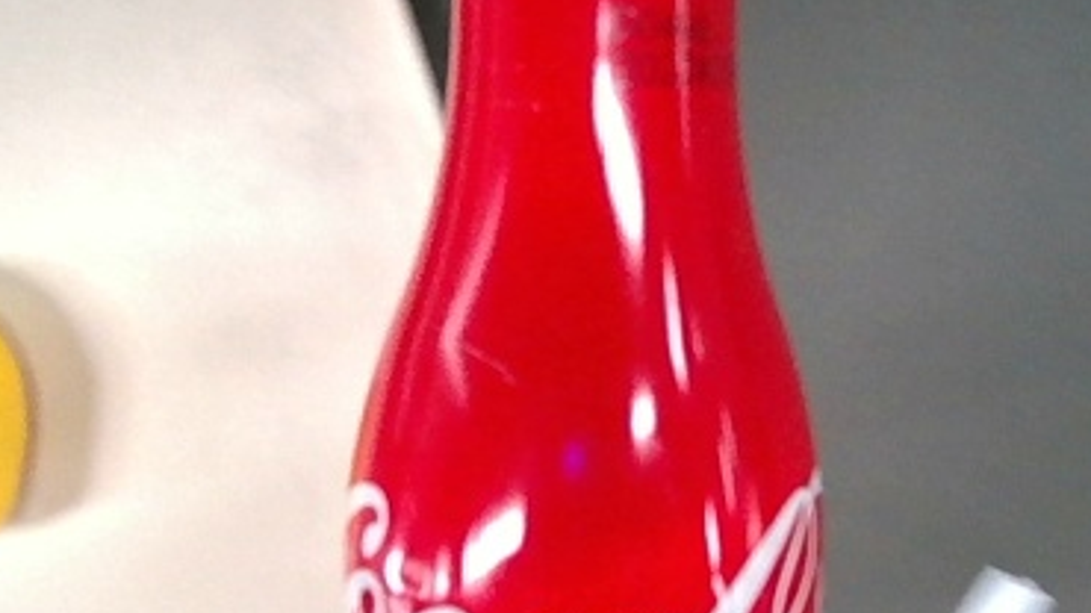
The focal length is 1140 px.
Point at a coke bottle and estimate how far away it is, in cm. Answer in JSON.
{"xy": [591, 470], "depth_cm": 10.0}
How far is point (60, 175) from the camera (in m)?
0.31
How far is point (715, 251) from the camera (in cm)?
10.5
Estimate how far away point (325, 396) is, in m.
0.33
